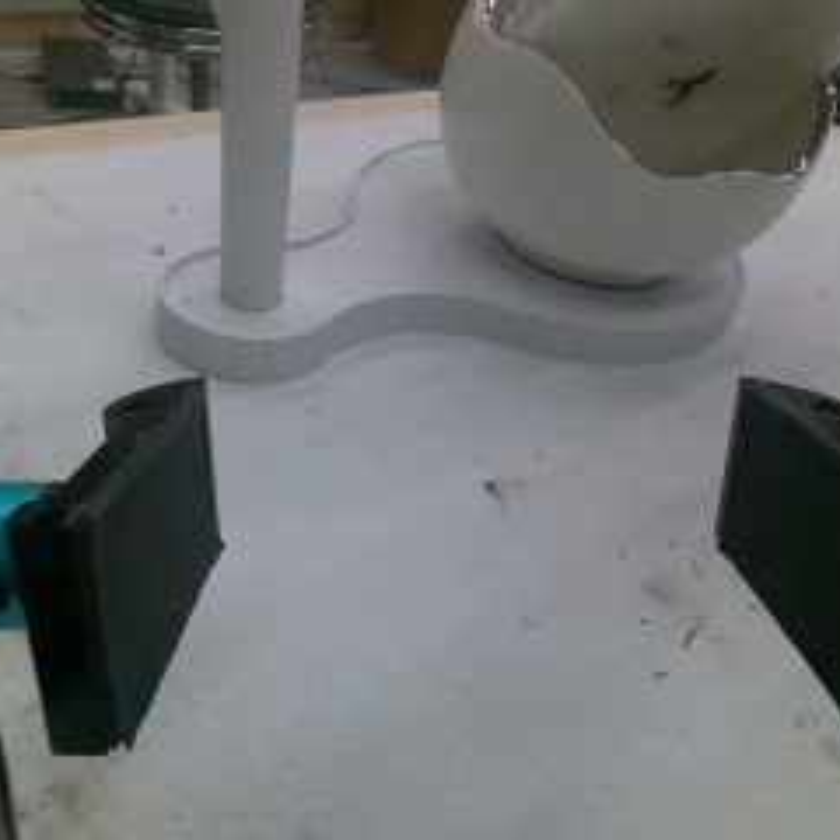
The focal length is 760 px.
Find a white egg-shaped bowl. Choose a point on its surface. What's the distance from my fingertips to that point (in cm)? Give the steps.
Where the fingertips would meet: pixel (471, 462), depth ≈ 11.2 cm
White egg-shaped bowl: pixel (610, 222), depth ≈ 24.5 cm
Ahead = object depth - fingertip depth = 24.5 - 11.2 = 13.3 cm
Right of the fingertips ≈ 5.8 cm
Down from the fingertips ≈ -7.0 cm
Distance = √(ahead² + right² + down²) = √(13.3² + 5.8² + (-7.0)²) = 16.1 cm
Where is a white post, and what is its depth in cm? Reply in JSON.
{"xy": [250, 271], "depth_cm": 23.0}
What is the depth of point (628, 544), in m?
0.20
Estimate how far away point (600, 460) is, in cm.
23.0
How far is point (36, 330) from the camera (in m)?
0.23
